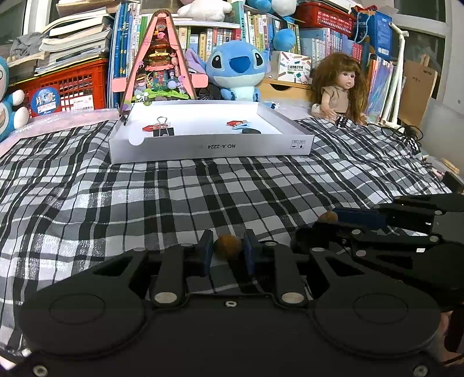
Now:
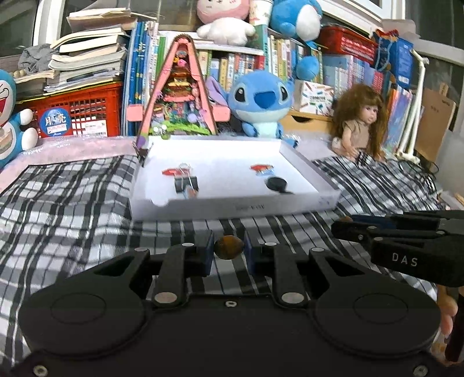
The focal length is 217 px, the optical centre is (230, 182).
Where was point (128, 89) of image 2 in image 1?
[113, 65]
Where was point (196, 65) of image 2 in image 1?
[175, 36]
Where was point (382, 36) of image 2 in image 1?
[360, 11]
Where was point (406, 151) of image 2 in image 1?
[390, 120]
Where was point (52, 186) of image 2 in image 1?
[42, 150]
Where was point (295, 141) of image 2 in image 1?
[272, 104]
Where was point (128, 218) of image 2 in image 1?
[108, 162]
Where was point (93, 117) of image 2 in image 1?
[81, 93]
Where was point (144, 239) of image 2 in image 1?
[120, 174]
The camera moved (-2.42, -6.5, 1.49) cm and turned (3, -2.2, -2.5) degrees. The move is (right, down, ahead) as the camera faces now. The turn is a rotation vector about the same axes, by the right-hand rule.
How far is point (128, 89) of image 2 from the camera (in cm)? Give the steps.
In image 1: (113, 65)
Lens distortion: too large to triangulate
Estimated depth ≈ 45.6 cm
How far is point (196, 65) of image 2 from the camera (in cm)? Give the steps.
In image 1: (175, 36)
Lens distortion: too large to triangulate
Estimated depth ≈ 37.2 cm
